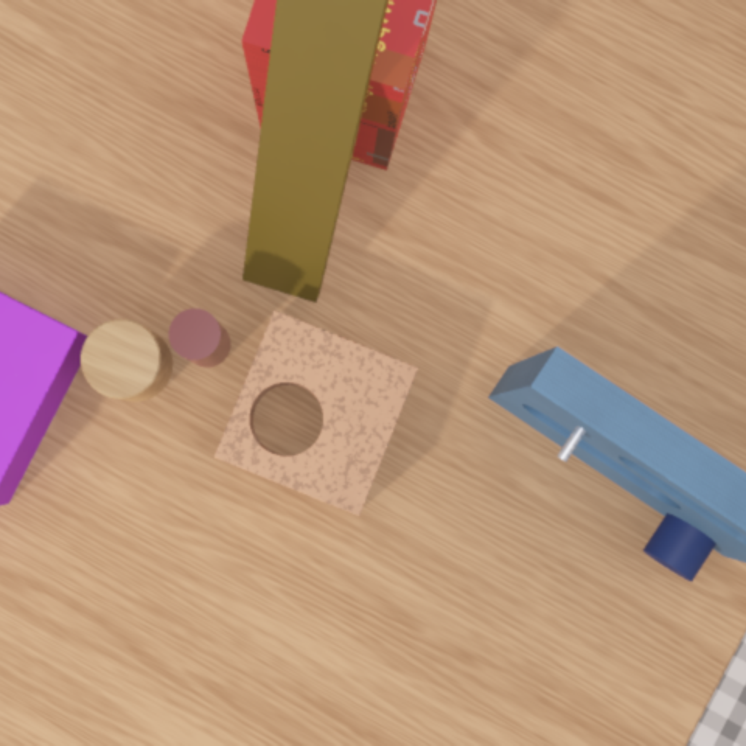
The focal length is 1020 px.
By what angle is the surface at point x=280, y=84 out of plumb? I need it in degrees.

29 deg

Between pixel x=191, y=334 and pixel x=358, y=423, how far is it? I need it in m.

0.095 metres

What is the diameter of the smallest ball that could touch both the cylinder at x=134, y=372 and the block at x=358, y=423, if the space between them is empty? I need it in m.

0.040 metres

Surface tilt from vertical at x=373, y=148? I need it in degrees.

0 deg

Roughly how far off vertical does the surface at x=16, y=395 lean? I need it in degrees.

90 deg

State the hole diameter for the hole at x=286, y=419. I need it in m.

0.038 metres

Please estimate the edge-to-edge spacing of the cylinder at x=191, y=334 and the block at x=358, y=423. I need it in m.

0.016 metres

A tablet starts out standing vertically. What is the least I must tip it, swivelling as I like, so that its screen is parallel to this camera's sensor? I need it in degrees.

85 deg

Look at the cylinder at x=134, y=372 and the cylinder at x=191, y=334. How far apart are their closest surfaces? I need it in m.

0.007 metres

